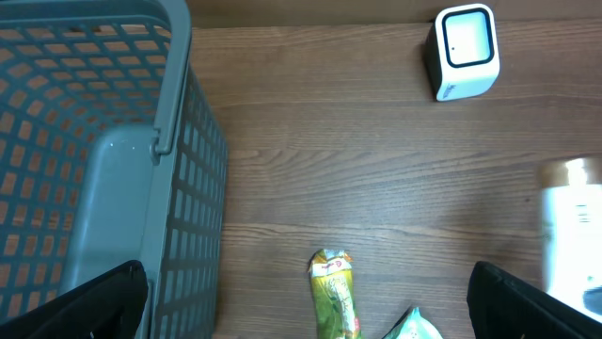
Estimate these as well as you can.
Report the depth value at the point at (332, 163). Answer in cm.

The camera is 50.6 centimetres from the point at (332, 163).

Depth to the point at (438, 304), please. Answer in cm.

I'd estimate 43.4 centimetres.

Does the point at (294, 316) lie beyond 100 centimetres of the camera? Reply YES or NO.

NO

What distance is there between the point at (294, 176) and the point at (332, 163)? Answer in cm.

Around 6.6 centimetres, point to point.

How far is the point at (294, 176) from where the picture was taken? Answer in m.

That's 0.504 metres.

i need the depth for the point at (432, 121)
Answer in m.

The depth is 0.514 metres.

